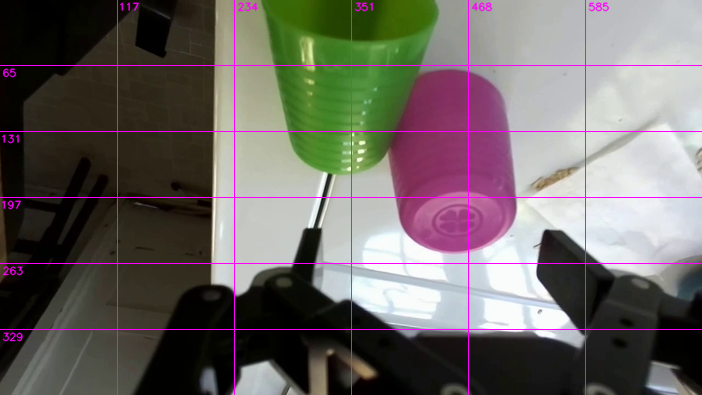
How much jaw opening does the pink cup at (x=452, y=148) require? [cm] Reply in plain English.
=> roughly 6.3 cm
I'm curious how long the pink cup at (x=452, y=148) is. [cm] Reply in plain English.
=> Roughly 10.4 cm at its longest.
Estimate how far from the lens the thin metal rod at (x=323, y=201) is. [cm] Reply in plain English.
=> The camera is 31.9 cm from the thin metal rod at (x=323, y=201).
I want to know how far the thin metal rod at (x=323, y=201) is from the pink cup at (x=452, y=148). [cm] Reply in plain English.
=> Just about 14.5 cm.
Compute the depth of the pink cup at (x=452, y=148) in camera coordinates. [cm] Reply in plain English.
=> Depth: 19.6 cm.
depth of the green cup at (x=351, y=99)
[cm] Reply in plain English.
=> Roughly 17.1 cm.
